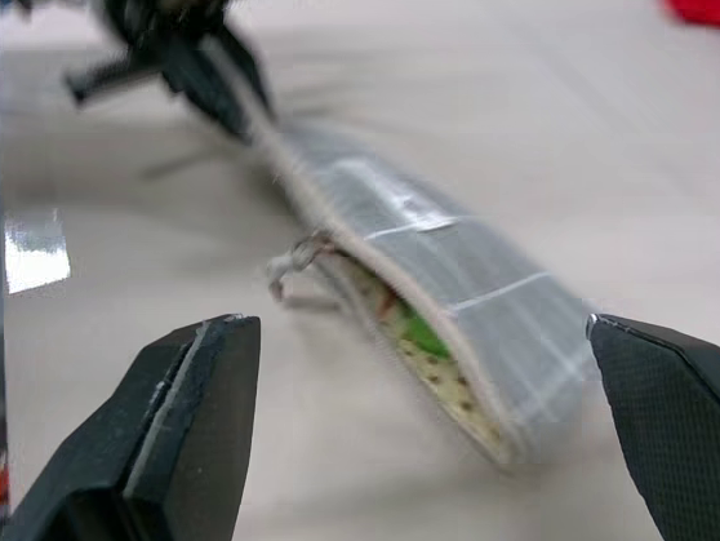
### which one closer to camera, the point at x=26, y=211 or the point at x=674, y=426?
point at x=674, y=426

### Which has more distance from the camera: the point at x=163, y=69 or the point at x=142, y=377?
point at x=163, y=69

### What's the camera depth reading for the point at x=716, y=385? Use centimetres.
6.8

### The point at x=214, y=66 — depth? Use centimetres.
22.9

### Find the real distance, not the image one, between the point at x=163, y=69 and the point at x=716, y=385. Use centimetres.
24.1

